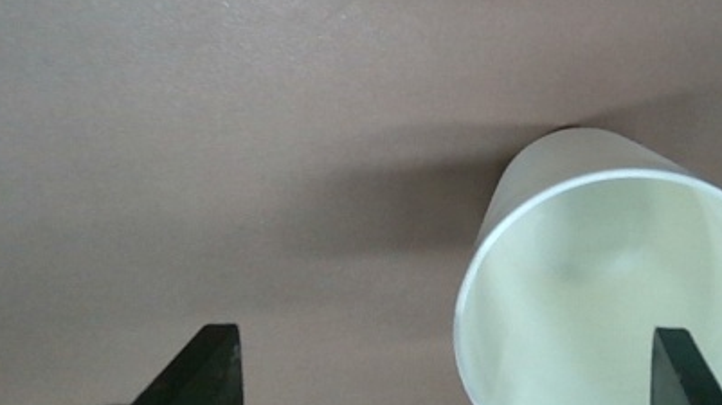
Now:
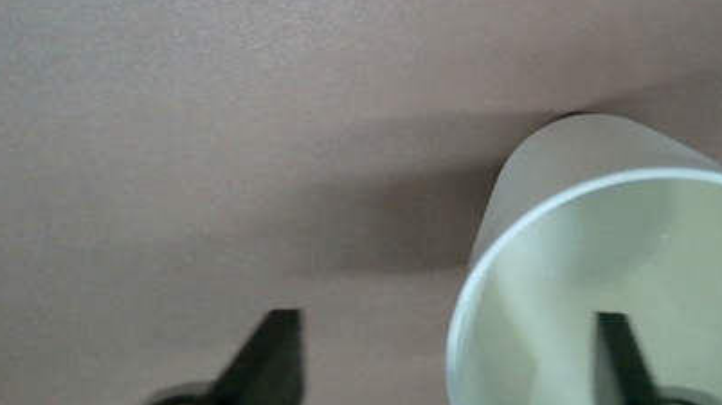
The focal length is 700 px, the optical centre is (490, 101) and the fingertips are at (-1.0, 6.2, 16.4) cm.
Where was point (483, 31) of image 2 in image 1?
[491, 52]
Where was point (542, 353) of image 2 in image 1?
[529, 335]
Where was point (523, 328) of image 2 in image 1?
[513, 310]
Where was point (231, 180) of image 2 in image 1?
[263, 175]
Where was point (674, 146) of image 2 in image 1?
[655, 157]
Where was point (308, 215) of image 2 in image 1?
[330, 208]
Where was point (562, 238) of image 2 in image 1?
[550, 232]
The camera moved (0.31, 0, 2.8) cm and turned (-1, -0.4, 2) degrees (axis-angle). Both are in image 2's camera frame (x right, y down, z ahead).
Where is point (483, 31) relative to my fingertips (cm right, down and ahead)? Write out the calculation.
Match in image 1: (491, 52)
Lens distortion: small
Without the rotation = (491, 52) rotated by (1, 0.4, -2) degrees = (494, 40)
Disparity in x = 494 − 483 = 11 px
Pixels from centre = 494 − 490 = 4 px
Depth = (focal length × move right − pixels from centre × move ahead) / disparity = (700 × 0.31 − 4 × 2.8) / 11 = (217 − 11.2) / 11 = 205.8 / 11 = 18.7 cm
Right of the camera = (x − centre x) × depth / focal length = (483 − 490) × 18.7 / 700 = -0.2 cm
Down from the camera = (y − centre y) × depth / focal length = (31 − 101) × 18.7 / 700 = -1.9 cm
From the fingertips = (right, down, depth) − fingertips = (-0.2, -1.9, 18.7) − (-1.0, 6.2, 16.4) = (0.8, -8.1, 2.3) cm
Between the fingers? no
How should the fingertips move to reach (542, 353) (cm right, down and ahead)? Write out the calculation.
Match in image 1: (529, 335)
Lens distortion: small
Without the rotation = (529, 335) rotated by (1, 0.4, -2) degrees = (542, 320)
Disparity in y = 320 − 353 = -33 px
Pixels from centre = 320 − 101 = 219 px
Depth = (focal length × move down − pixels from centre × move ahead) / disparity = (700 × 0 − 219 × 2.8) / (-33) = (0 − 613.2) / (-33) = -613.2 / (-33) = 18.6 cm
Right of the camera = (x − centre x) × depth / focal length = (542 − 490) × 18.6 / 700 = 1.4 cm
Down from the camera = (y − centre y) × depth / focal length = (353 − 101) × 18.6 / 700 = 6.7 cm
From the fingertips = (right, down, depth) − fingertips = (1.4, 6.7, 18.6) − (-1.0, 6.2, 16.4) = (2.4, 0.5, 2.2) cm
Between the fingers? no
